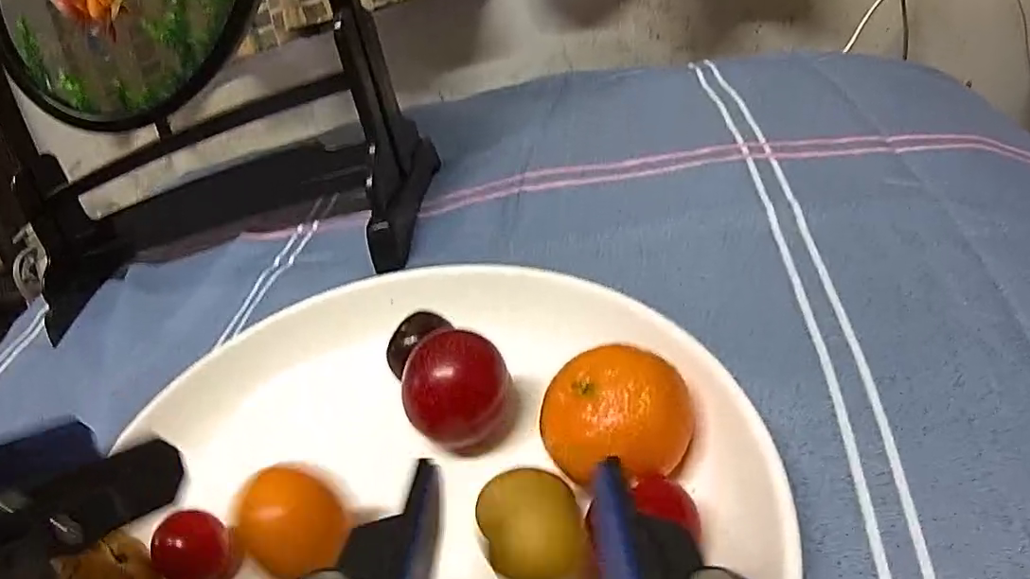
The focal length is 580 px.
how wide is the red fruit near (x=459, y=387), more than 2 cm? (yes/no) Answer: Yes
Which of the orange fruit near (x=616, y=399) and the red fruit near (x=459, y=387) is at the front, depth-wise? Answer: The orange fruit
